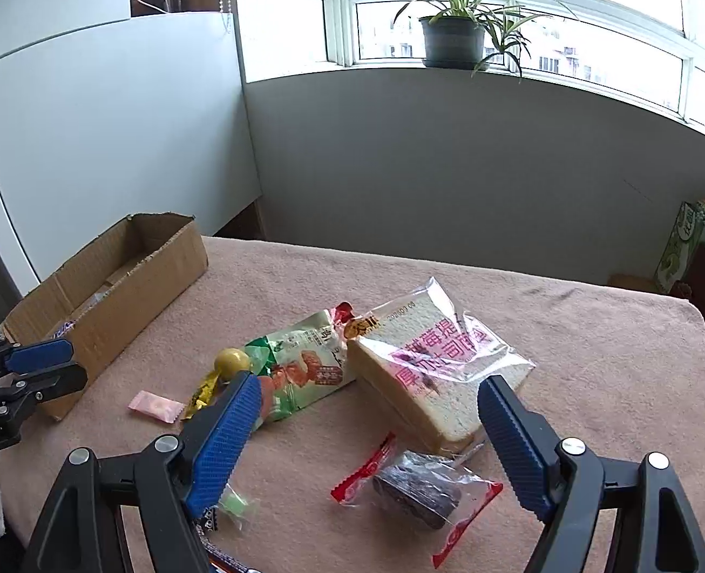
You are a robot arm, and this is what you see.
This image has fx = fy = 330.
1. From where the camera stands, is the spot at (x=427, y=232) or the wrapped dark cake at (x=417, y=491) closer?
wrapped dark cake at (x=417, y=491)
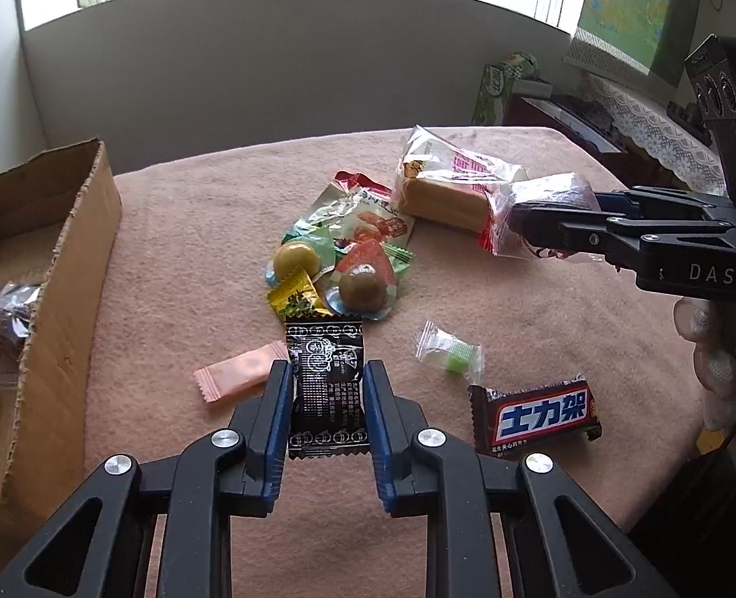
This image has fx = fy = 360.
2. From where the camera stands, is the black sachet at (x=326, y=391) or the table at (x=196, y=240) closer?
black sachet
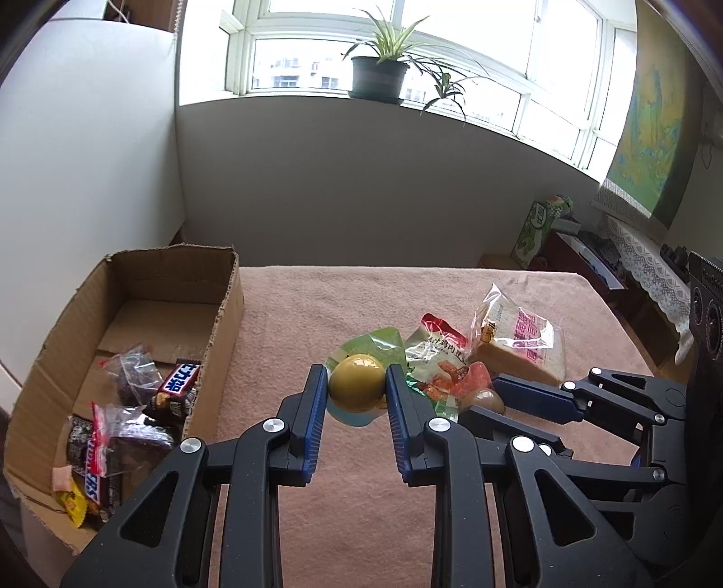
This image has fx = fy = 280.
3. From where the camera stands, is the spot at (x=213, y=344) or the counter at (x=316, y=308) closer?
spot at (x=213, y=344)
